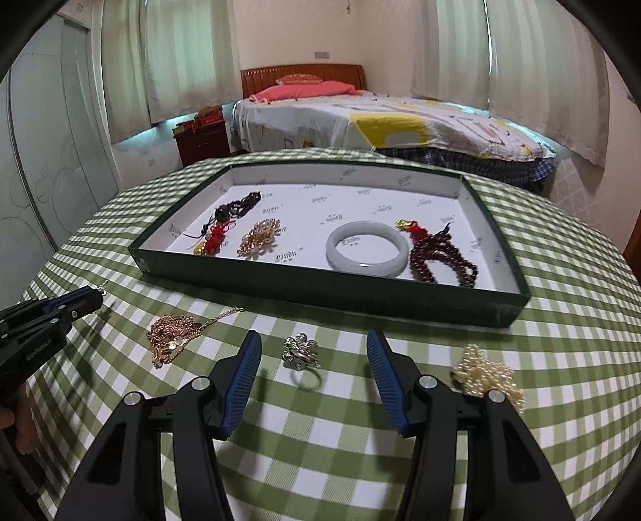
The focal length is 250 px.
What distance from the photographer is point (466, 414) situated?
0.06m

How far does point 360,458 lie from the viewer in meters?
0.09

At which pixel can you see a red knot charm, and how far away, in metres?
(214, 237), 0.222 metres

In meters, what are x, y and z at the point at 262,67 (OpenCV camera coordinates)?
(-0.491, -2.020, 1.708)

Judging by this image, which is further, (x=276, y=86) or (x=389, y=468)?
(x=276, y=86)

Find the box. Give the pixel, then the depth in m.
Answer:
[320,289], 0.153 m

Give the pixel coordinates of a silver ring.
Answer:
(301, 353)

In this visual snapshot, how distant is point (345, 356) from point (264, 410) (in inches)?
2.21

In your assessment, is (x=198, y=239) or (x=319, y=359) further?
(x=198, y=239)

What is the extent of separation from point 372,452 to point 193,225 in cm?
28.4

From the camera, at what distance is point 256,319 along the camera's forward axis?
16.3 cm

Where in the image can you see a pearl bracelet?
(486, 370)

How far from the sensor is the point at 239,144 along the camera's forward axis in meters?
2.05

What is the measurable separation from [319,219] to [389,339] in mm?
149

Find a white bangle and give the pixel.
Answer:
[367, 250]

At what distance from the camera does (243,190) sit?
0.33 metres

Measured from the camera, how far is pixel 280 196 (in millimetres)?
298

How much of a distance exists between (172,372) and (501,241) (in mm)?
266

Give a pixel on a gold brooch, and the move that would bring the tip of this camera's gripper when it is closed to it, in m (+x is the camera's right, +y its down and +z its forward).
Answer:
(261, 237), offset (-0.048, -0.071, 0.089)

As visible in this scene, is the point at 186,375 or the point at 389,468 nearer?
the point at 389,468

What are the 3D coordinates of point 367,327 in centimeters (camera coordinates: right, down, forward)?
(3.5, 3.3, 15.2)

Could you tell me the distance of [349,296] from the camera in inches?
5.94

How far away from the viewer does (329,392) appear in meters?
0.12
